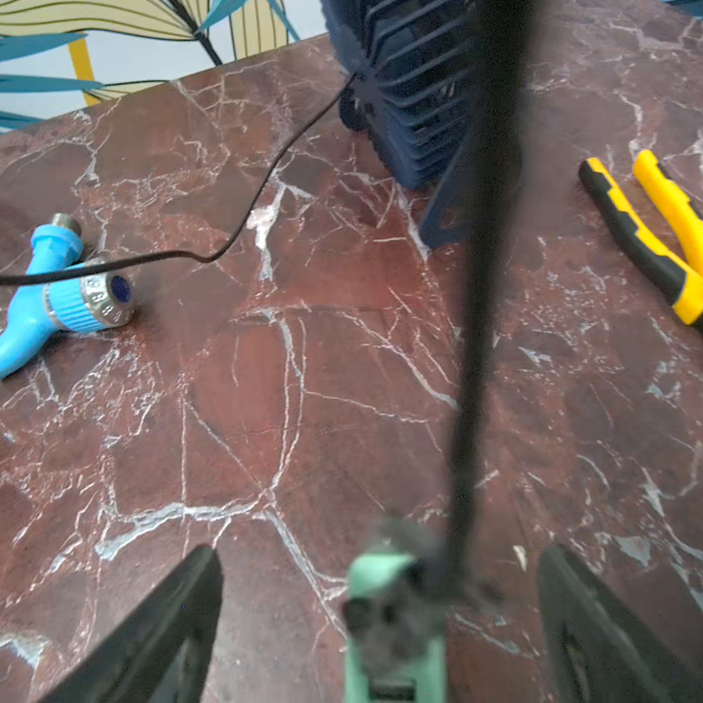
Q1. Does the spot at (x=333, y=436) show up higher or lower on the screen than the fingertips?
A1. higher

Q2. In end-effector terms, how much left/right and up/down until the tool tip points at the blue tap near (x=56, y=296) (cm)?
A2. 18.0 to the left and 0.2 up

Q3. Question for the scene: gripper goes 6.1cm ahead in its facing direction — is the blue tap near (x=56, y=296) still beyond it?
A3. yes

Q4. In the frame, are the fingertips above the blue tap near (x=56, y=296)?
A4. no

